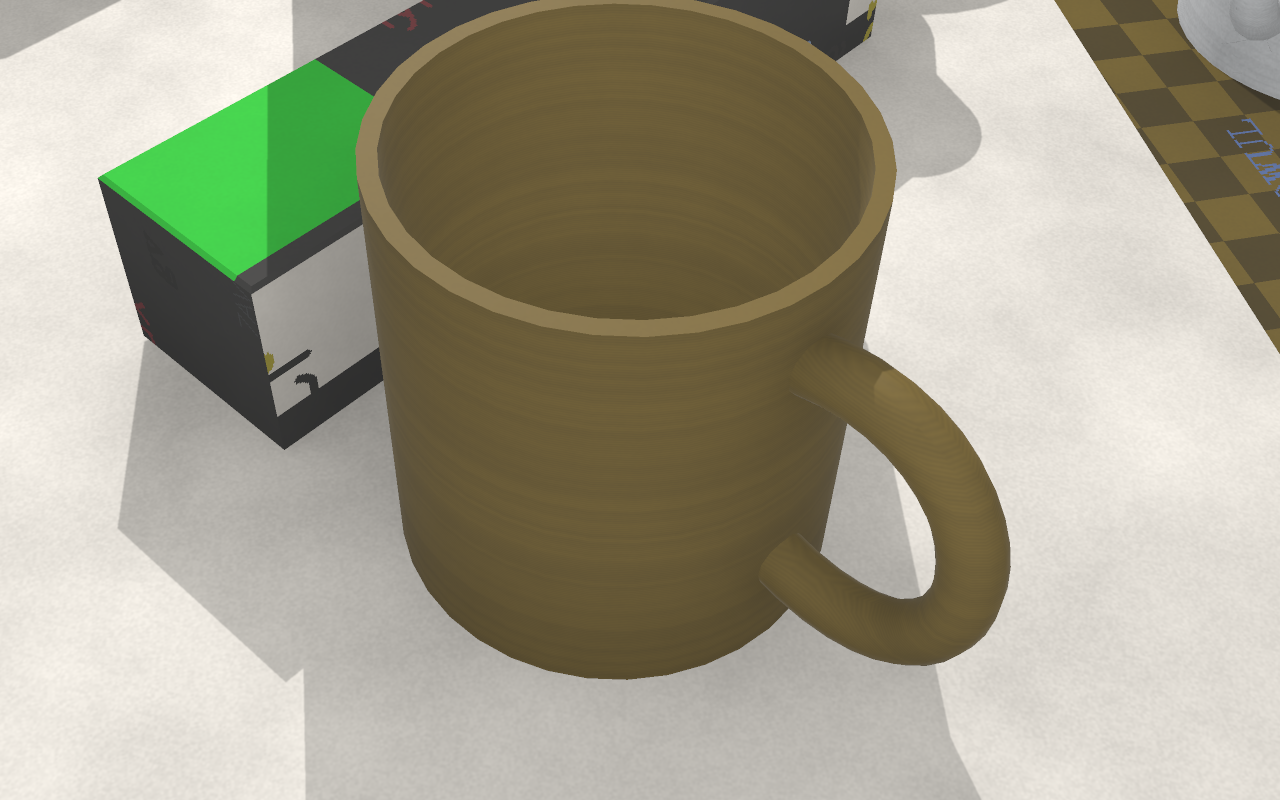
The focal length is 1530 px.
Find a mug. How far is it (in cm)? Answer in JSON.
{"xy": [653, 428], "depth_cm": 20.5}
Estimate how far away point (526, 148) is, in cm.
25.7
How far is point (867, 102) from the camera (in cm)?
22.6
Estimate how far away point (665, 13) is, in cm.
24.2
